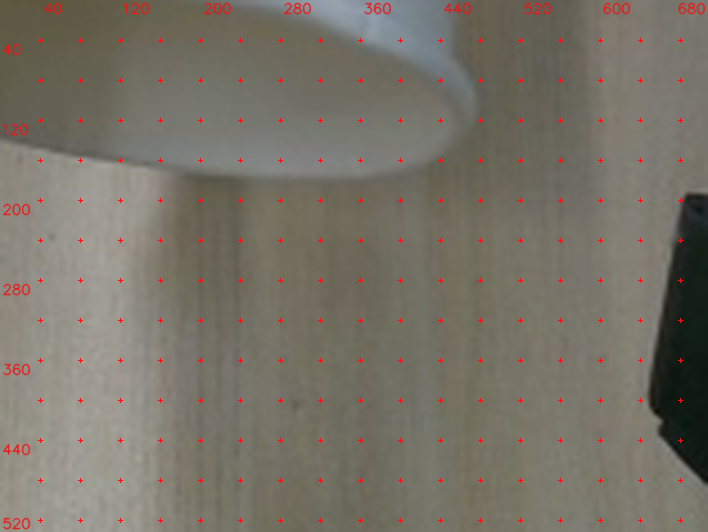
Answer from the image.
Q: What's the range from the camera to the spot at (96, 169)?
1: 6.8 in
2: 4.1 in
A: 1: 6.8 in
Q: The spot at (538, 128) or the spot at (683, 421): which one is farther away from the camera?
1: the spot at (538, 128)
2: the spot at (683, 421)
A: 1: the spot at (538, 128)
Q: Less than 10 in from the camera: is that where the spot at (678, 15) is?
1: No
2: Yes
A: 2: Yes
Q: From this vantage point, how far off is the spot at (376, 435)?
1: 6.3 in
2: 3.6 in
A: 1: 6.3 in
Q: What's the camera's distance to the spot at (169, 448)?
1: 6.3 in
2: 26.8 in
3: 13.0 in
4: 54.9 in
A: 1: 6.3 in
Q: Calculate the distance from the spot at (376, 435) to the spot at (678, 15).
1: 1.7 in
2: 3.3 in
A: 2: 3.3 in
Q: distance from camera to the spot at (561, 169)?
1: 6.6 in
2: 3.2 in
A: 1: 6.6 in
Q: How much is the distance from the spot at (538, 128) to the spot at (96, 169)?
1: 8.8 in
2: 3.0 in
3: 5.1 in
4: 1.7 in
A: 2: 3.0 in
